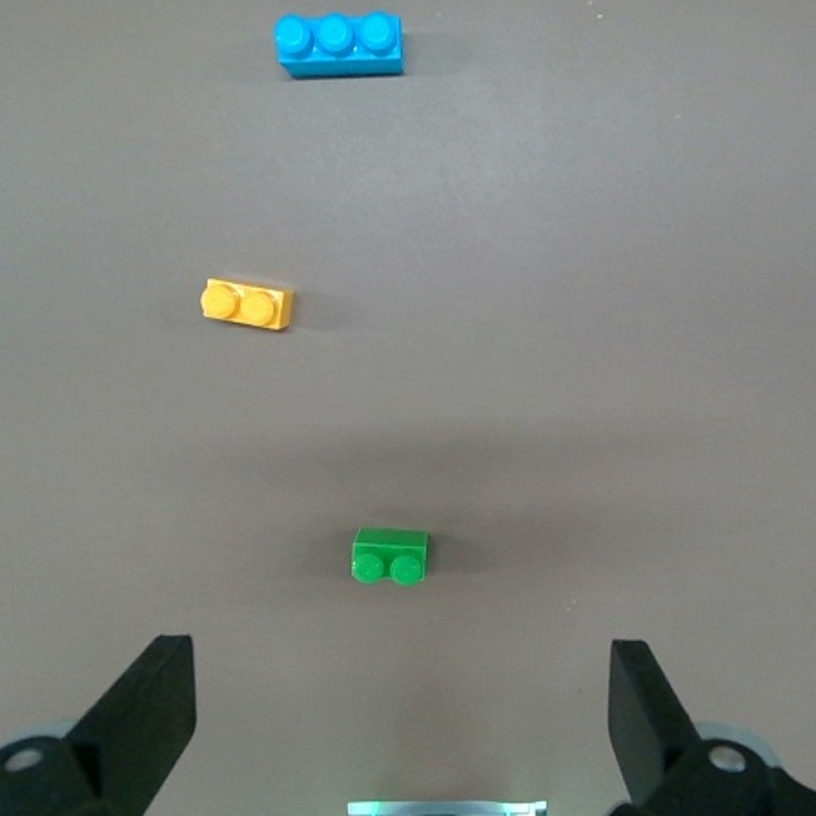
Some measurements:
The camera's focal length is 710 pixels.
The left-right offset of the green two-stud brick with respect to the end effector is 0.038 meters to the left.
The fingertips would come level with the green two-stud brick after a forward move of 0.424 meters.
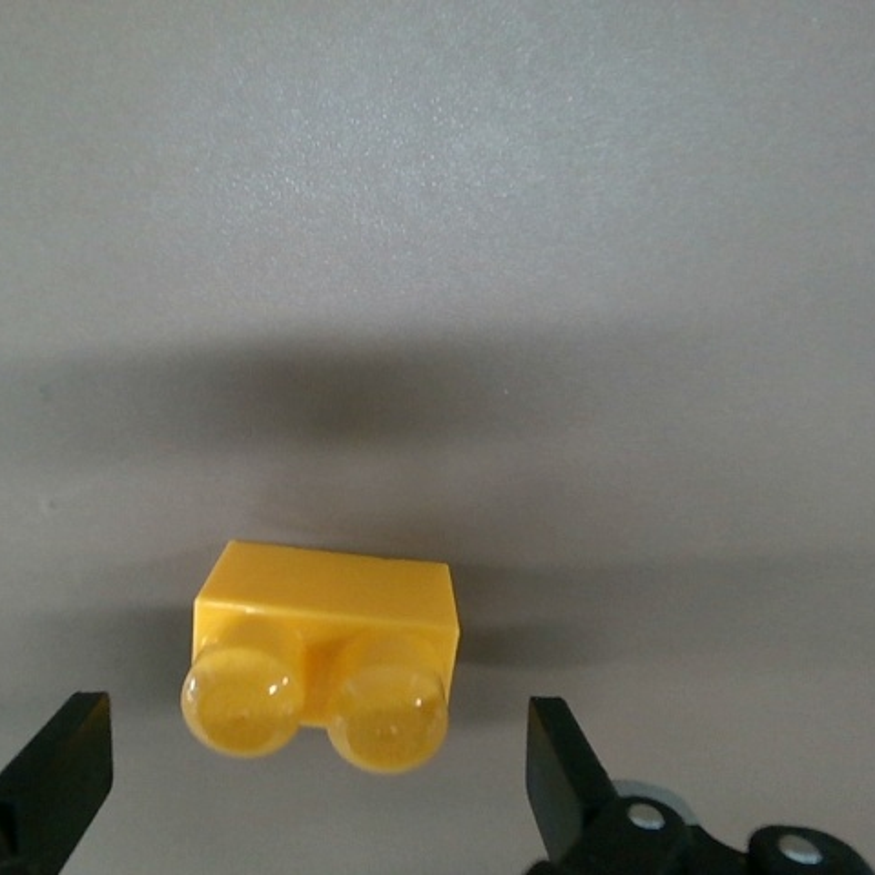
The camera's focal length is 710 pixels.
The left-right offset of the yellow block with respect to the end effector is 0.004 meters to the right.
